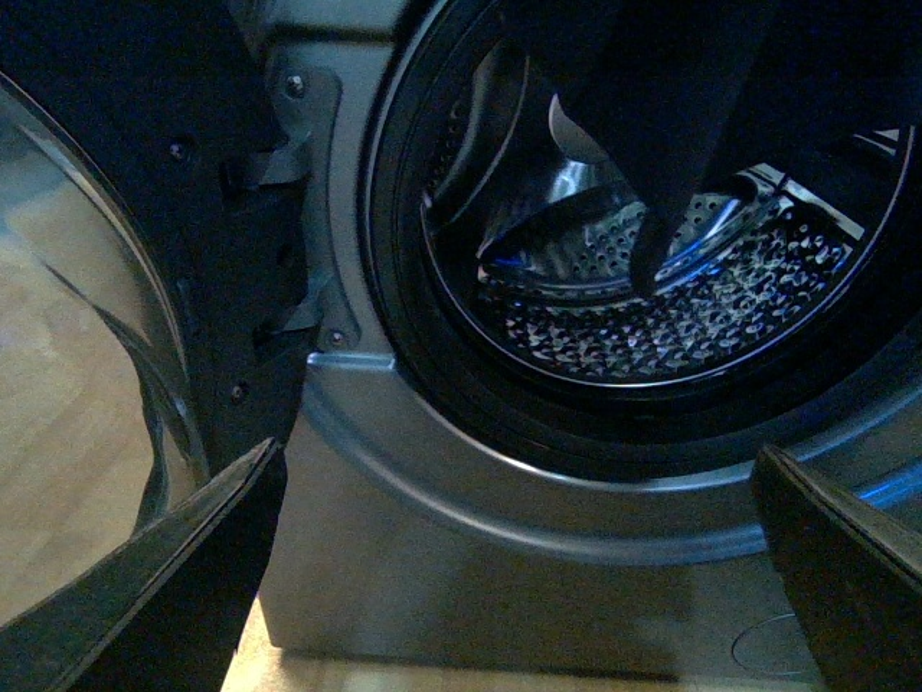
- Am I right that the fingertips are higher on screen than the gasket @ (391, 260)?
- Nope
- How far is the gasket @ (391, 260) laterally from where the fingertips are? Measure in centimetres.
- 5.0 cm to the left
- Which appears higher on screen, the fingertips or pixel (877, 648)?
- The fingertips
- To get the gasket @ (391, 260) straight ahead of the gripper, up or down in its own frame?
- Down
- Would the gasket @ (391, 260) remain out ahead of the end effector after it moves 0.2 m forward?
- Yep
